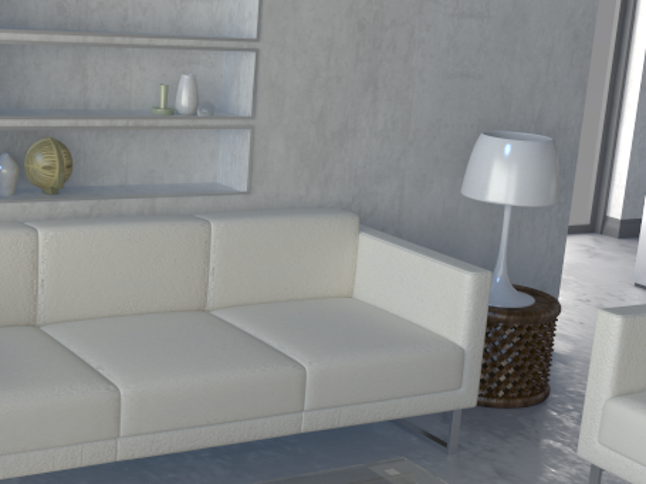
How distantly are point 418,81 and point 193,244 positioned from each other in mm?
1134

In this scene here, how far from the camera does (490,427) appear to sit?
4202 mm

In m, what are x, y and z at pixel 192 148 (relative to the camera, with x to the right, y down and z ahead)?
(-0.45, -0.32, 4.37)

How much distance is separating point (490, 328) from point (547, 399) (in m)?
0.41

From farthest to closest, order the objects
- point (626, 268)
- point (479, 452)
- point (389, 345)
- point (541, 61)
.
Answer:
point (626, 268) > point (541, 61) > point (479, 452) > point (389, 345)

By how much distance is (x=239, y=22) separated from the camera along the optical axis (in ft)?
14.0

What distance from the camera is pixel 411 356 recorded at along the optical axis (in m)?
3.72

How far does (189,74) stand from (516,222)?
4.91ft

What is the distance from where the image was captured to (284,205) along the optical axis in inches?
172

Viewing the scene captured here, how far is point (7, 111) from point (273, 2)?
0.93m

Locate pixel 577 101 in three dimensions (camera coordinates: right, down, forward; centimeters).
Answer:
(99, -55, 501)

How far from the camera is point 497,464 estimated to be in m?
3.88

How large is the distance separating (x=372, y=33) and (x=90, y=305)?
141 centimetres

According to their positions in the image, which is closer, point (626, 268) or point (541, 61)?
point (541, 61)

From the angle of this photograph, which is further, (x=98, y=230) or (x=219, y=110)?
(x=219, y=110)

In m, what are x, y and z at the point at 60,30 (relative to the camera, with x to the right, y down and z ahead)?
(-0.82, -0.66, 3.97)

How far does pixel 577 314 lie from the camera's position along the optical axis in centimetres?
579

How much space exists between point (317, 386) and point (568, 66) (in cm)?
200

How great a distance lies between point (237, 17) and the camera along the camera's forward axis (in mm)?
4266

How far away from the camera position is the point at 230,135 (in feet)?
14.3

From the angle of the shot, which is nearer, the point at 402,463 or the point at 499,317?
the point at 402,463

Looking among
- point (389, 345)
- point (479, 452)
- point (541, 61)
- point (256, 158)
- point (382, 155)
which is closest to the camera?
point (389, 345)

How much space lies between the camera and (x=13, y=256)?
3619 mm
